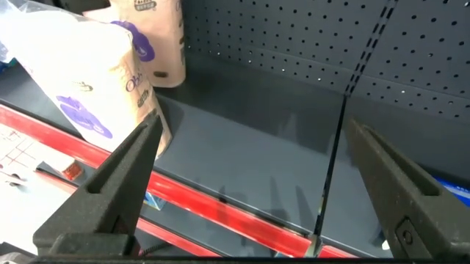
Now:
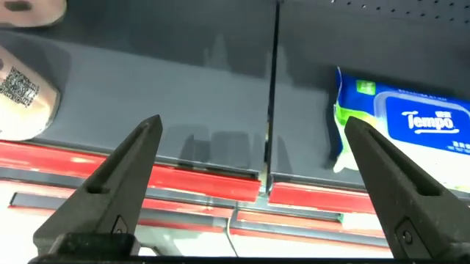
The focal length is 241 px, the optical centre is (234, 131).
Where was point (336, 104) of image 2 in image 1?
hidden
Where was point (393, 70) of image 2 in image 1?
[455, 169]
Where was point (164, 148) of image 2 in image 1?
[235, 192]
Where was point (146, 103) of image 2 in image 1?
[228, 155]
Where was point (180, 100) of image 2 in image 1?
[254, 158]
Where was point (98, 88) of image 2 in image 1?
[197, 137]
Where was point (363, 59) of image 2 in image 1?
[422, 154]
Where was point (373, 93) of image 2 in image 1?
hidden
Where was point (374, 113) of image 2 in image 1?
hidden
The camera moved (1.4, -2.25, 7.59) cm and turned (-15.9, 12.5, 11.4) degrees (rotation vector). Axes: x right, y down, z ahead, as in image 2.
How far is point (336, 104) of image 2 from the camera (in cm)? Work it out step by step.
In image 1: hidden, so can't triangulate
Depth: about 29.4 cm
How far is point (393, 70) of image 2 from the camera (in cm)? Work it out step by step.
In image 1: (455, 169)
Lens distortion: small
Corrected for the turn = (455, 169) rotated by (15.9, -12.5, -11.4) degrees = (373, 67)
Disparity in x = 373 - 393 = -20 px
Pixels from centre = 373 - 234 = 139 px
Depth = (focal length * move right - pixels from centre * move ahead) / disparity = (241 * 1.4 - 139 * 7.59) / (-20) = (337.4 - 1055.01) / (-20) = -717.61 / (-20) = 35.9 cm
